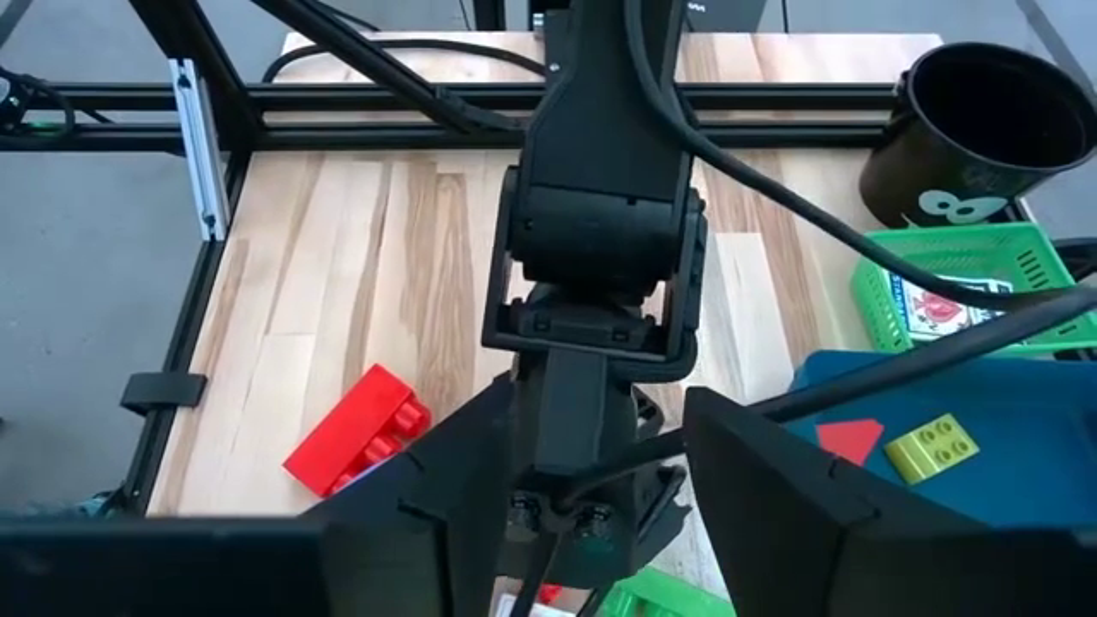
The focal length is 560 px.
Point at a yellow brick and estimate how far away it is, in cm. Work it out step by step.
Location: (929, 448)
Edge pixels: (896, 467), (966, 431)
Apparent span = √((966 - 896)² + (467 - 431)²) = 79 px
Real span ≈ 5.9 cm
Depth = focal length × real span / apparent span = 560 × 5.9 / 79 = 41.8 cm
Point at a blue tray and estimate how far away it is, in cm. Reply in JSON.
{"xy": [1029, 367], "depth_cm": 40.6}
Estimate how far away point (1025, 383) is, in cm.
41.9
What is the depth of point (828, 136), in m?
0.559
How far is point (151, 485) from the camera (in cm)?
40.4
